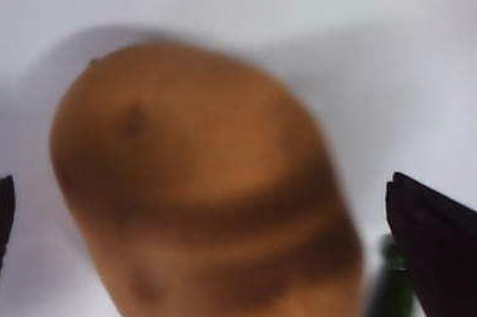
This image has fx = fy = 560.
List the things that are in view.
Brown potato-like object, dark gripper fingers, dark green object, pale surface
camera to the potato @ (207, 210) distance pls
[m]
0.123 meters
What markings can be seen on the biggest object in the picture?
Dark spots and darker bands
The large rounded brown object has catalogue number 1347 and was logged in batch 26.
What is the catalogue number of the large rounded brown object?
1347
How far apart are the jaw tips and the point @ (387, 316), in m?
0.048 meters
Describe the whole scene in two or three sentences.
A large, blurry, orange-brown rounded object that looks like a potato fills much of the view against a pale background. Dark gripper fingers show at the left and right edges. A dark green object is partly visible at the lower right.
